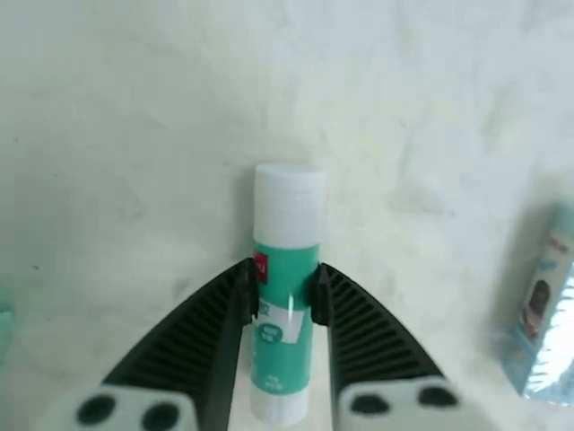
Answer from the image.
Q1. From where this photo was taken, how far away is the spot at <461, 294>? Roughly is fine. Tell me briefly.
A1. The depth is 16cm.

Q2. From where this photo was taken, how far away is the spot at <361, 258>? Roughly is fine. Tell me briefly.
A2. The depth is 15cm.

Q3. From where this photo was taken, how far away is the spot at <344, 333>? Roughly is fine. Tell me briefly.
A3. The depth is 10cm.

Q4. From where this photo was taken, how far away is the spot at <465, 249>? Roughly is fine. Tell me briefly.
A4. The depth is 15cm.

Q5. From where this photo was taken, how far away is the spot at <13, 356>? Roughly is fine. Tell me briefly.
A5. The depth is 16cm.

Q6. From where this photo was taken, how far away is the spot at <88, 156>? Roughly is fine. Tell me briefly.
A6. The depth is 14cm.

